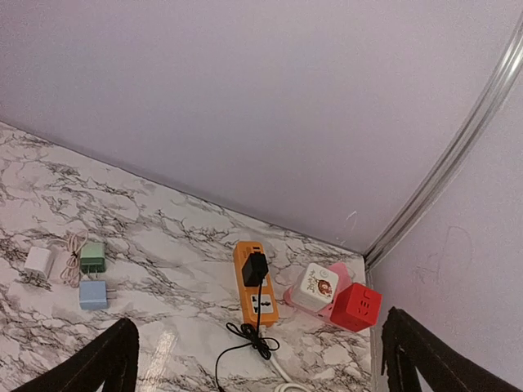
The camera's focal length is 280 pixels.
Project the fingertip-to-white charger located at (38, 261) vector onto the approach axis: how long is it?
Answer: 0.203 meters
Estimate how far the white charger located at (38, 261) sits to the left or right of the gripper tips.
Answer: left: 0.339 meters
What advance is still needed to bring the fingertips level with the green charger located at (93, 251)?
Answer: 0.258 meters
Question for the scene: gripper goes 0.2 meters ahead in its facing direction — is the black plug located at (255, 269) still beyond it? (yes/no)
Answer: yes
How far do I need to slide sideways to line up with the green charger located at (93, 251)?
Answer: left: 0.260 meters
Quick one: is the orange power strip leftward of the tool tip? (yes/no)
Answer: no
